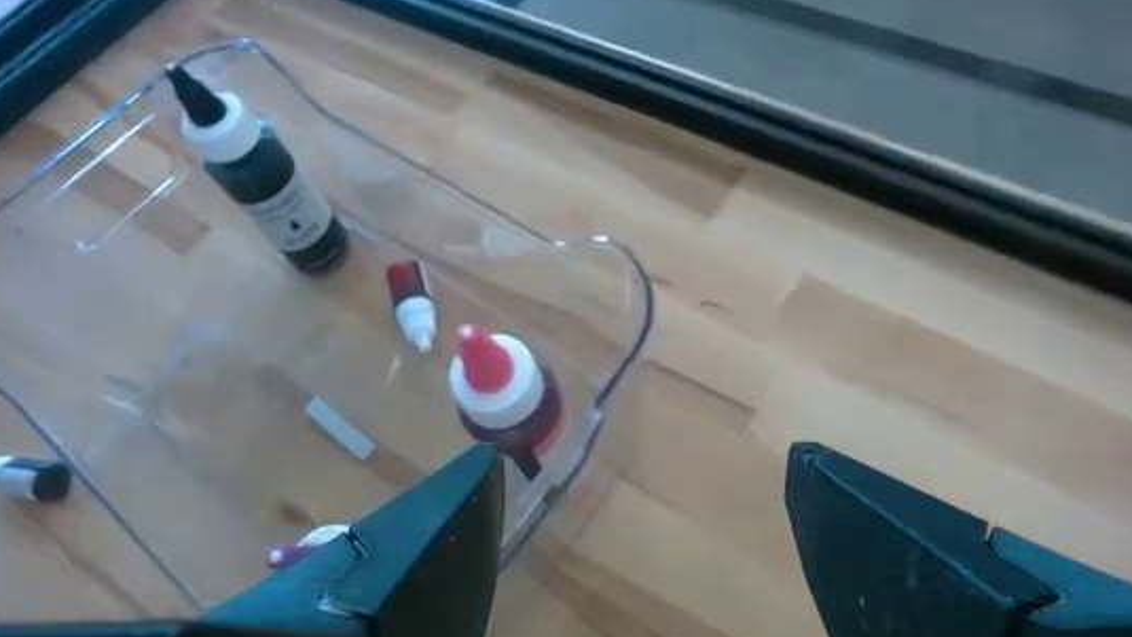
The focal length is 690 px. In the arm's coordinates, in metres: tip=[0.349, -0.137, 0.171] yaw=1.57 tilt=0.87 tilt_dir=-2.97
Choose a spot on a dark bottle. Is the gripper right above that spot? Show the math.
Dark bottle: at (259, 176)
Spot straight below the gripper: (715, 631)
Gap right in the picture ≈ -0.184 m
Gap up in the picture ≈ 0.183 m
Picture right, in the arm's axes = (cos(yaw), sin(yaw)) = (cos(1.57), sin(1.57)) = (0.001, 1.000)
Picture up, in the arm's axes = (-sin(yaw), cos(yaw)) = (-1.000, 0.001)
Move = gap right · picture right + gap up · picture up = -0.184 · (0.001, 1.000) + 0.183 · (-1.000, 0.001) = (-0.183, -0.184) m
Goal = tip + move = (0.349, -0.137) + (-0.183, -0.184) = (0.166, -0.321) m
Length of the move = √((-0.183)² + (-0.184)²) = 0.260 m
Lined up (within 0.02 m)? 0.260 ≥ 0.02, so no
